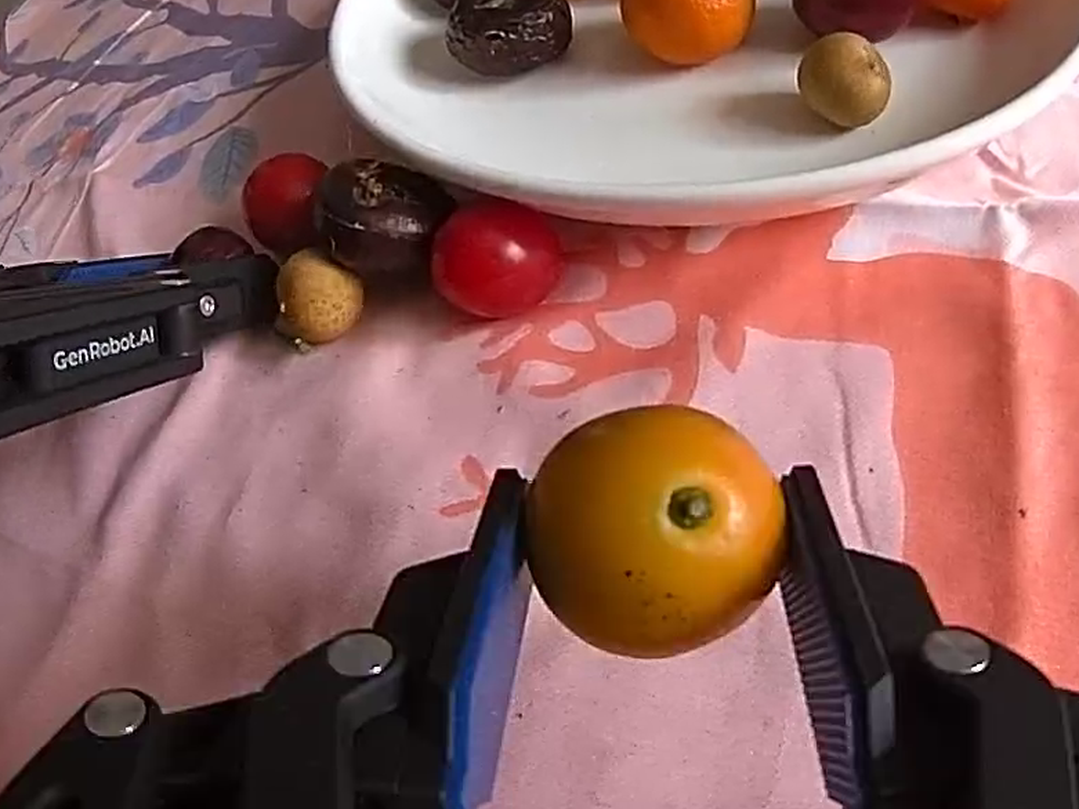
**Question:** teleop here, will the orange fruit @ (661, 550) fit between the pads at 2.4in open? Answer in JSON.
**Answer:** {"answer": true}

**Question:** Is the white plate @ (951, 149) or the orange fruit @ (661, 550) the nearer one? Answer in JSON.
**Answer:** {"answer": "orange fruit"}

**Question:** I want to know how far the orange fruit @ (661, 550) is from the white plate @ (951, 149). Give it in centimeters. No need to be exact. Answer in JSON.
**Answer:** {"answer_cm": 12}

